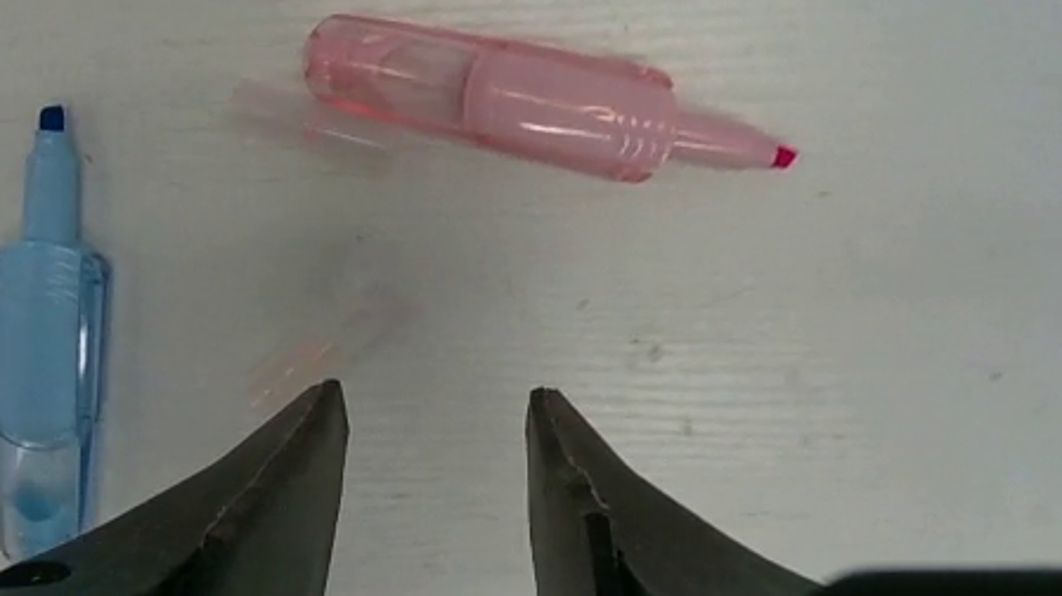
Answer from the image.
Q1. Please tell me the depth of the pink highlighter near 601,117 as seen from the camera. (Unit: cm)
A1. 21.1 centimeters

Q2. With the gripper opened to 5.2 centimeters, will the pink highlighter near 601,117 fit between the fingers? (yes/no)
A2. yes

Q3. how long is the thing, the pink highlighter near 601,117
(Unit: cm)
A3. 11.7 centimeters

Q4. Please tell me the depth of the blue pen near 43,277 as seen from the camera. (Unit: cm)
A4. 21.4 centimeters

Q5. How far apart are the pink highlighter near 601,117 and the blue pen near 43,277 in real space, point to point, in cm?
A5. 13.4 centimeters

